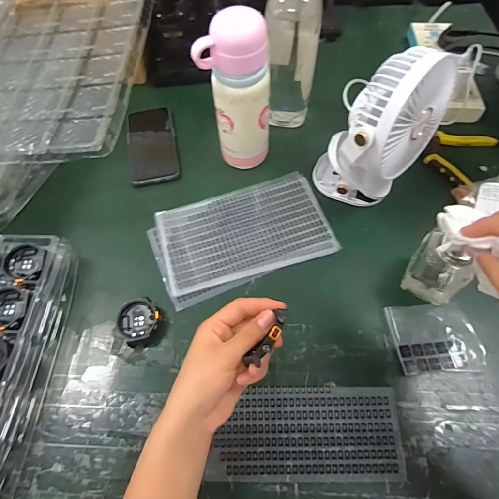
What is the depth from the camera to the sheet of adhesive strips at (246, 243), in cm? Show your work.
Edge pixels: (161, 272), (329, 222)
Real size across the line of sight ≈ 24.3 cm
Apparent size = sqrt((329 - 161)^2 + (272 - 222)^2) = 175 px
Focal length ≈ 360 px
Distance = focal length * real size / apparent size = 360 * 24.3 / 175 = 50.0 cm
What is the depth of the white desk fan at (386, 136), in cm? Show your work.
Edge pixels: (415, 46), (354, 205)
Real size across the line of sight ≈ 21.7 cm
Apparent size = sqrt((415 - 354)^2 + (205 - 46)^2) = 170 px
Distance = focal length * real size / apparent size = 360 * 21.7 / 170 = 46.0 cm
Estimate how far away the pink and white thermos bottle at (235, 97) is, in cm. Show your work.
Edge pixels: (228, 6), (237, 168)
Real size across the line of sight ≈ 21.5 cm
Apparent size = sqrt((237 - 228)^2 + (168 - 6)^2) = 162 px
Distance = focal length * real size / apparent size = 360 * 21.5 / 162 = 47.8 cm
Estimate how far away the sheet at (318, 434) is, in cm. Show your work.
Edge pixels: (211, 442), (401, 439)
Real size across the line of sight ≈ 19.4 cm
Apparent size = sqrt((401 - 211)^2 + (442 - 439)^2) = 190 px
Distance = focal length * real size / apparent size = 360 * 19.4 / 190 = 36.8 cm
